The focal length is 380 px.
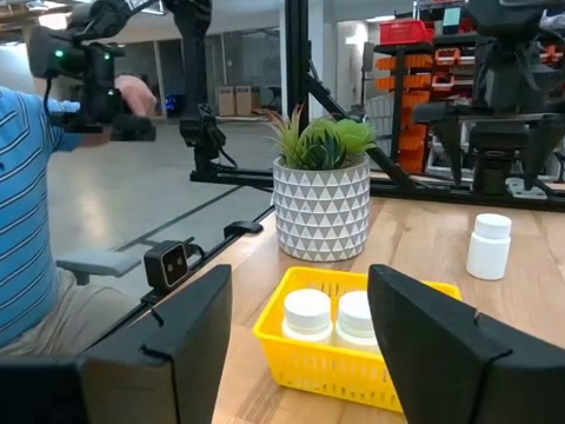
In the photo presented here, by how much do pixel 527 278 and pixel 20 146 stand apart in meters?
0.69

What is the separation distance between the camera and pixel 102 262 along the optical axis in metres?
0.97

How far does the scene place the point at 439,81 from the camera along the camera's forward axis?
2.65 metres

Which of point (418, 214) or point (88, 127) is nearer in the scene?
point (88, 127)

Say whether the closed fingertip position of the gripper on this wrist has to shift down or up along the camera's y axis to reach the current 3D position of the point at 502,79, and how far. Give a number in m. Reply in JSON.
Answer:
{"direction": "up", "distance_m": 0.155}

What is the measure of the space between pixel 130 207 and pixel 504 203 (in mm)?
2695

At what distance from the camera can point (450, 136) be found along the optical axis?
445 mm

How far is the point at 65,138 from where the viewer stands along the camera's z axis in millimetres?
608

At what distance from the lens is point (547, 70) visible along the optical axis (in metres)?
0.37

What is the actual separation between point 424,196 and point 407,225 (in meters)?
0.14

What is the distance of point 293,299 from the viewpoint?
0.30m

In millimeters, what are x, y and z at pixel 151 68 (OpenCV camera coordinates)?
(-1507, -1638, 4309)

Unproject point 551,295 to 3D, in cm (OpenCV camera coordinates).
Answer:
(28.8, 8.9, 42.4)

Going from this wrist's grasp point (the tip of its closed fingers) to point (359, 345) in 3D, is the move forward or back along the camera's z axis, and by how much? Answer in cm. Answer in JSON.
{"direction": "forward", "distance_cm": 16.8}

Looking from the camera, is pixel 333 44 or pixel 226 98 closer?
pixel 333 44

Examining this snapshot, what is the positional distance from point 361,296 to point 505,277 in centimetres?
25.7

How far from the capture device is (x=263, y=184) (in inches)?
35.41

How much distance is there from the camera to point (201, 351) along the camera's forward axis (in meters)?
0.07

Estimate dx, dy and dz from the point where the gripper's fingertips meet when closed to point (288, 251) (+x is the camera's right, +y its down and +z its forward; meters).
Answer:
(0.004, 0.035, 0.421)

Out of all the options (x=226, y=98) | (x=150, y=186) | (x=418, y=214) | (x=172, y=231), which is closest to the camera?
(x=418, y=214)

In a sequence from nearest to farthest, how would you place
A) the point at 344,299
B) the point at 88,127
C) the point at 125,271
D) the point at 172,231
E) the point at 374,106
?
1. the point at 344,299
2. the point at 88,127
3. the point at 125,271
4. the point at 172,231
5. the point at 374,106

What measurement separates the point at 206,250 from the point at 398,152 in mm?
2559

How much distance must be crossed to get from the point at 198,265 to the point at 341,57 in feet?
12.91

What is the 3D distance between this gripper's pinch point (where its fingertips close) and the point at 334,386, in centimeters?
21.0

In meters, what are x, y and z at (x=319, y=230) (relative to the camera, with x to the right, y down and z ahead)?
(0.047, 0.023, 0.495)

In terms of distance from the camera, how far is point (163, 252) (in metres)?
0.43

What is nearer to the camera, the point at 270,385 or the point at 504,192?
the point at 270,385
